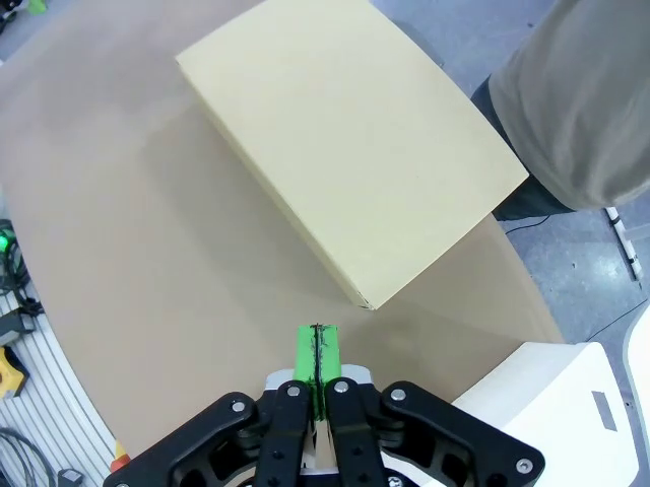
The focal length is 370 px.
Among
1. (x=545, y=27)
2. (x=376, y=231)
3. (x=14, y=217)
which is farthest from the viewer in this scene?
(x=14, y=217)

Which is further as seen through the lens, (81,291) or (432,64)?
(81,291)

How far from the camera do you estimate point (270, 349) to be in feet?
1.39

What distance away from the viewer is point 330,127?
33.1 centimetres

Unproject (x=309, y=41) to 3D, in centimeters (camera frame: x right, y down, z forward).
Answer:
(-1.7, -22.0, 34.1)

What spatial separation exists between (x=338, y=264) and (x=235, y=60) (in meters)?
0.23

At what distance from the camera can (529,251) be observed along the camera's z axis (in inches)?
53.72

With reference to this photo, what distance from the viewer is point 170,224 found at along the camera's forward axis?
437 millimetres

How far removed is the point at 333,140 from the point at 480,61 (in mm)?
1621

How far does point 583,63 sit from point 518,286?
0.31 m

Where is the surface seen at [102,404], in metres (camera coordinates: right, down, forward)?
(-0.304, 0.209, 0.405)

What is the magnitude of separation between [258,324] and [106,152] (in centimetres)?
32.5

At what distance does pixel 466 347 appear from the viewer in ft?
1.42

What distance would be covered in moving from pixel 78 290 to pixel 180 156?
0.763 feet

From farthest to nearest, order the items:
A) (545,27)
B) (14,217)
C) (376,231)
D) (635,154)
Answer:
(14,217) → (545,27) → (635,154) → (376,231)

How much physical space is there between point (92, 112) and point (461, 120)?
509 mm

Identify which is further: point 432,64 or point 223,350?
point 223,350

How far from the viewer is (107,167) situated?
0.44 meters

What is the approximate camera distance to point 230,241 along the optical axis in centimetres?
43.7

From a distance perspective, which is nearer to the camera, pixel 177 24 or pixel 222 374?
pixel 222 374

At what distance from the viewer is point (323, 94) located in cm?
33.4

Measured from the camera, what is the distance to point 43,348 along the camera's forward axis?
21.09 inches

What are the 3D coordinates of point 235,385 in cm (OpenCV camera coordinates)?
(-11.0, 16.3, 41.8)
